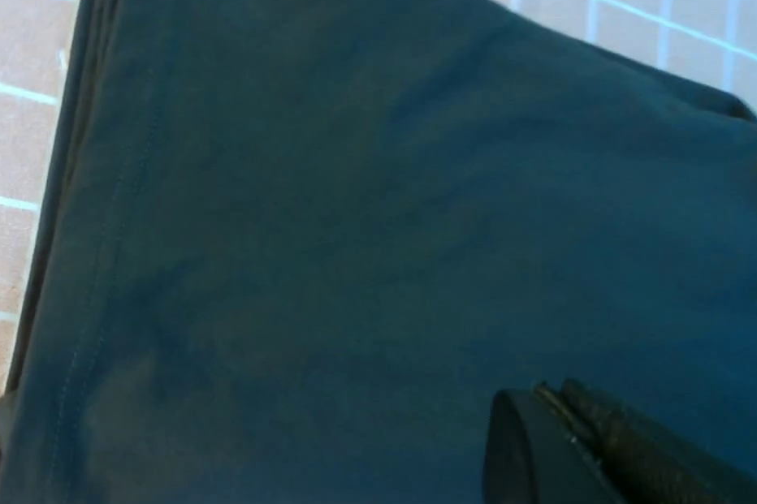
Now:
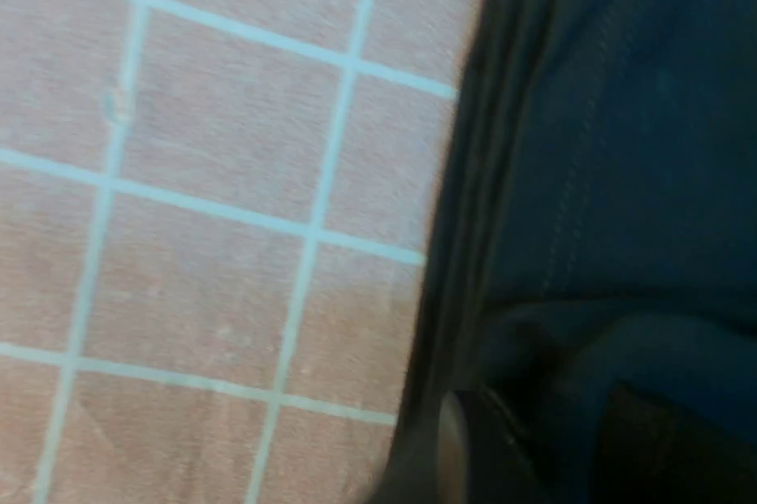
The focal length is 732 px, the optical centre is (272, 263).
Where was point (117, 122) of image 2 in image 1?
[61, 67]
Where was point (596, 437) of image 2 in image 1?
on the gripper
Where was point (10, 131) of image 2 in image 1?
out of view
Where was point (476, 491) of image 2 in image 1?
on the gripper
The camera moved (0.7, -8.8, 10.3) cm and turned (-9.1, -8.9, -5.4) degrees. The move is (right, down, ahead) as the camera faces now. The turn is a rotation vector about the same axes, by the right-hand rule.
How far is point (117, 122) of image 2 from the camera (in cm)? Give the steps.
Match in image 1: (61, 67)
Lens distortion: small
Corrected for the turn = (61, 67) rotated by (9.1, 8.9, 5.4) degrees = (196, -71)
Parallax in y = -71 - 122 = -193 px
Pixels from centre = -71 - 263 = -334 px
Depth = (focal length * move down - pixels from centre * move ahead) / parallax = (732 * (-8.8) - (-334) * 10.3) / (-193) = (-6441.6 - (-3440.2)) / (-193) = -3001.4 / (-193) = 15.6 cm
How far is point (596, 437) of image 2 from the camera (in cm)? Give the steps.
Match in image 1: it moves with the camera, so can't triangulate
Estimated depth ~ 11.4 cm
